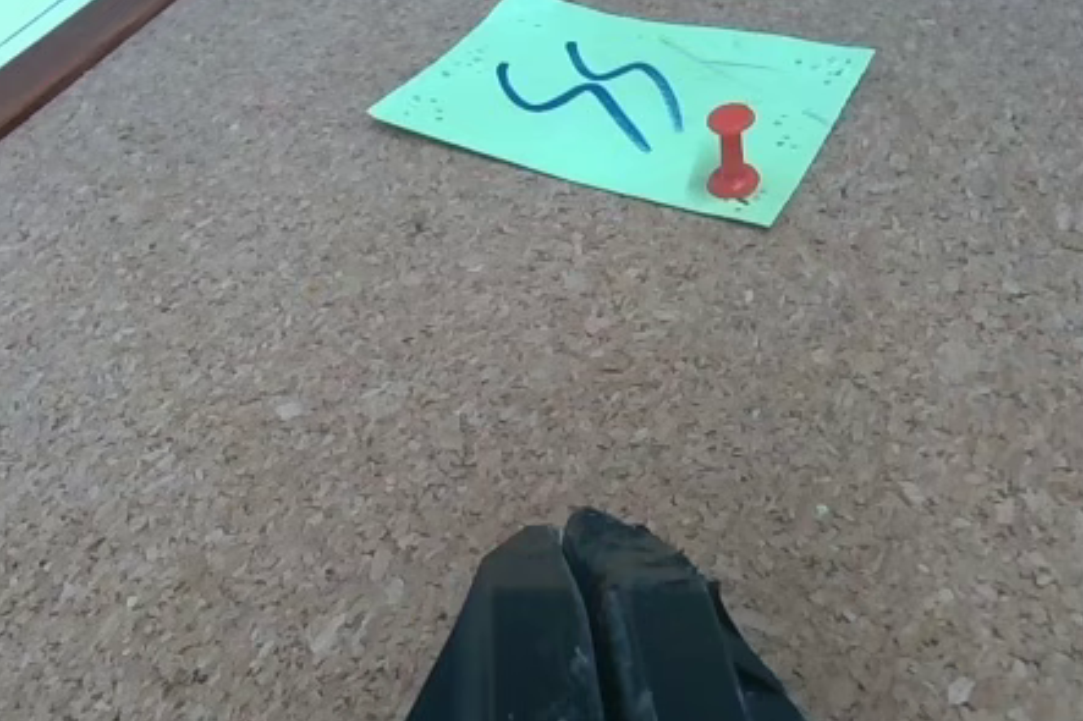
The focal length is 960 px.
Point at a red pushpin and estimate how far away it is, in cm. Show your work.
Pixel: (734, 145)
Edge pixels: (733, 103), (733, 199)
Span in pixels = 199 − 103 = 96 px
Physical span ≈ 1.4 cm
Distance = focal length × physical span / span in pixels = 960 × 1.4 / 96 = 14.0 cm
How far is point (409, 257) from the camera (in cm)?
14.6
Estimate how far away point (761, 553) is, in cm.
10.5
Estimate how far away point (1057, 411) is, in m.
0.113
